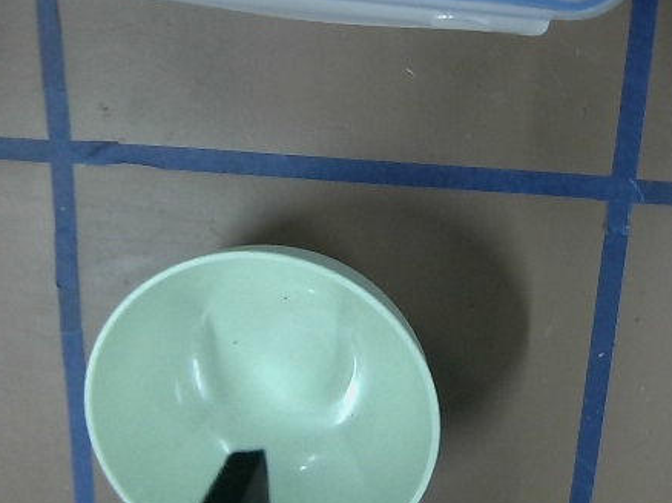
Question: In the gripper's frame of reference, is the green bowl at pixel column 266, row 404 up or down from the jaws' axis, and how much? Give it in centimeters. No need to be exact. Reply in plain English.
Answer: It's 5 centimetres down.

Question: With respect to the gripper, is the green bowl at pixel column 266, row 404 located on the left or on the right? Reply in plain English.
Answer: Hmm, left.

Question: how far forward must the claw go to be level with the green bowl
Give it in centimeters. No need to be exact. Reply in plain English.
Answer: The green bowl: 16 centimetres.

